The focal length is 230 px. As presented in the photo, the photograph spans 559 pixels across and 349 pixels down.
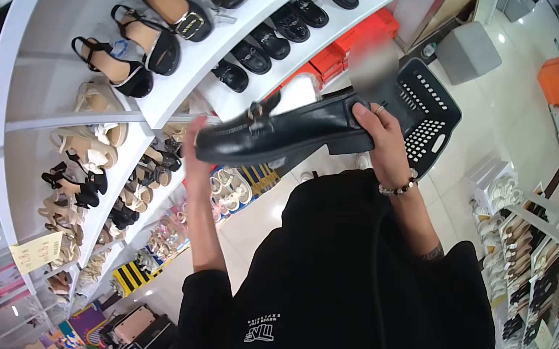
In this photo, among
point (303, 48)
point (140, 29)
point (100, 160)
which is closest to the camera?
point (140, 29)

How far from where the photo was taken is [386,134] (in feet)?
0.82

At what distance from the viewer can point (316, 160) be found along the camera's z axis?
1468 mm

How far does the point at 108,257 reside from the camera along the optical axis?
1.19 meters

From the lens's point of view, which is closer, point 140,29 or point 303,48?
point 140,29

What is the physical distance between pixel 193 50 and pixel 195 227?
0.37 meters

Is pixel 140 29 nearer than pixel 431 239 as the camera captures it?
No

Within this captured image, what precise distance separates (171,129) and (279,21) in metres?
0.60

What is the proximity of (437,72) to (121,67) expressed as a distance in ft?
5.50

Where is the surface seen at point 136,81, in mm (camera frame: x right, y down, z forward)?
(-325, -218, 407)

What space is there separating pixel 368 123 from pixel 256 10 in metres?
0.32

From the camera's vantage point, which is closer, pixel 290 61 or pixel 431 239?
pixel 431 239

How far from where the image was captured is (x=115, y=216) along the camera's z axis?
37.88 inches

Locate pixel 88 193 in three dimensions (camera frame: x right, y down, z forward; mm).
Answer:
(-620, 54, 532)

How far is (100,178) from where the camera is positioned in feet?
1.72

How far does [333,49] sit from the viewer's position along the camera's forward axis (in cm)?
93.3

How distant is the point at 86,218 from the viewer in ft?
2.11

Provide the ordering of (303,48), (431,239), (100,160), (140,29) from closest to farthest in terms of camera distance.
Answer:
1. (431,239)
2. (140,29)
3. (100,160)
4. (303,48)

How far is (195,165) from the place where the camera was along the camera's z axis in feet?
1.24

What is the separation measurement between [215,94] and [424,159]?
0.93m

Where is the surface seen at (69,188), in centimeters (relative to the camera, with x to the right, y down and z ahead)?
(-75.4, 4.3, 54.1)

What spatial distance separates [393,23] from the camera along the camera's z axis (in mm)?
928

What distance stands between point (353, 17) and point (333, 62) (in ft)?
1.23
